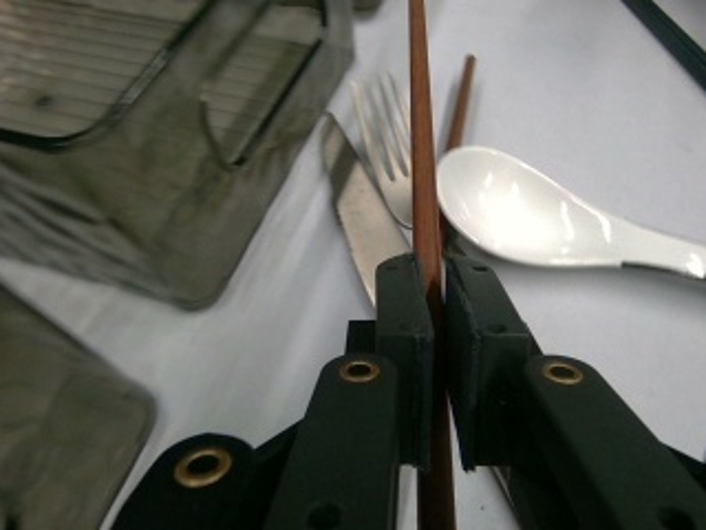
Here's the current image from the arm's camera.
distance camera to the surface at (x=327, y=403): 64 mm
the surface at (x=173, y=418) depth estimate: 147 mm
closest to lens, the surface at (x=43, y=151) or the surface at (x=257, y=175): The surface at (x=43, y=151)
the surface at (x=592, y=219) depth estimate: 159 mm
